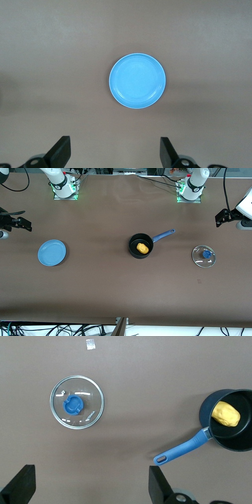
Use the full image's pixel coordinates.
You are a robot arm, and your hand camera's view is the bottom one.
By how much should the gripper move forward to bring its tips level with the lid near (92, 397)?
448mm

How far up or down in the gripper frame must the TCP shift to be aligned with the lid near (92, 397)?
up: 21mm

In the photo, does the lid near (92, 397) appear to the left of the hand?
yes

